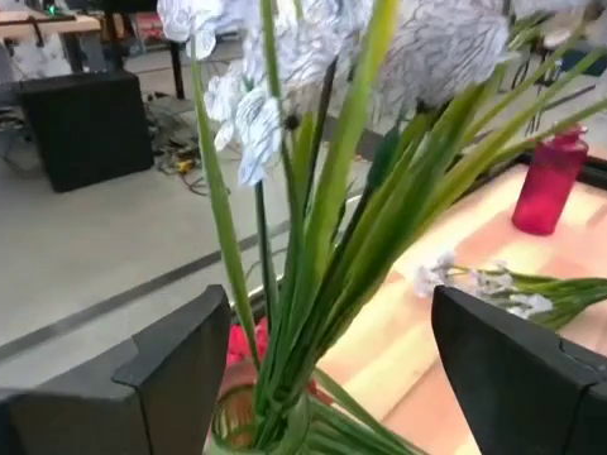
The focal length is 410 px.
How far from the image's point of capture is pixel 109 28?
285.2 centimetres

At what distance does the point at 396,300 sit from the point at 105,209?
2.161m

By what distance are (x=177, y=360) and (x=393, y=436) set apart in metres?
0.254

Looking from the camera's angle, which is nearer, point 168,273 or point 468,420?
point 468,420

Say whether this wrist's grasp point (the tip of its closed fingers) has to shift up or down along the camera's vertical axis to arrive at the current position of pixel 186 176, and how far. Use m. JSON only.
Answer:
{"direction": "up", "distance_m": 0.340}

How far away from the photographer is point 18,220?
2.102 meters

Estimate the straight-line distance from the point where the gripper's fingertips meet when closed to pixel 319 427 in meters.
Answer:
0.205

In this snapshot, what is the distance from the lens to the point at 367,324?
384 mm

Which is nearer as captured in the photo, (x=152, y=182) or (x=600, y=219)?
(x=600, y=219)

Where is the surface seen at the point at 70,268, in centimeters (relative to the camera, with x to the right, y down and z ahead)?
(-103.3, 18.2, 178.1)

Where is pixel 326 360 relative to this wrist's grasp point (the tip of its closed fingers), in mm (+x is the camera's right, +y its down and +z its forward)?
(12, 94, 238)

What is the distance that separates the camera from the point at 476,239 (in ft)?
1.654

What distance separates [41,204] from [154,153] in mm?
813

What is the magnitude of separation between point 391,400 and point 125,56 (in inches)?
145.09

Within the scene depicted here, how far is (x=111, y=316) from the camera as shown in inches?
60.55

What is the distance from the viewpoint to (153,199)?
2320 millimetres

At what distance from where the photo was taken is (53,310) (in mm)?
1560

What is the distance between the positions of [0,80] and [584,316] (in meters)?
2.944

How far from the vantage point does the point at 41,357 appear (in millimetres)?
1371

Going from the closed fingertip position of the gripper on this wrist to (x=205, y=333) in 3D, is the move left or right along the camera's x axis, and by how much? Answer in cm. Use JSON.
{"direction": "left", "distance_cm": 2.8}

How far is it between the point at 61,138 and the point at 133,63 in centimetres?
185.7

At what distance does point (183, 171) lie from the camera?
8.543ft

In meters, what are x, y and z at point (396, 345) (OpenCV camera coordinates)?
(0.082, 0.105, 0.364)

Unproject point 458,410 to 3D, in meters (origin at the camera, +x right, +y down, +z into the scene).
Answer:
(0.118, 0.139, 0.311)

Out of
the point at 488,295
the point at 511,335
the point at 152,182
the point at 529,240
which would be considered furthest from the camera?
the point at 152,182

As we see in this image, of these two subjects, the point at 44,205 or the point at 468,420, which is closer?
the point at 468,420

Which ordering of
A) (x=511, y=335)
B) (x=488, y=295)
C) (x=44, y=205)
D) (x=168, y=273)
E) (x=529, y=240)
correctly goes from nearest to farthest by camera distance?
1. (x=511, y=335)
2. (x=488, y=295)
3. (x=529, y=240)
4. (x=168, y=273)
5. (x=44, y=205)
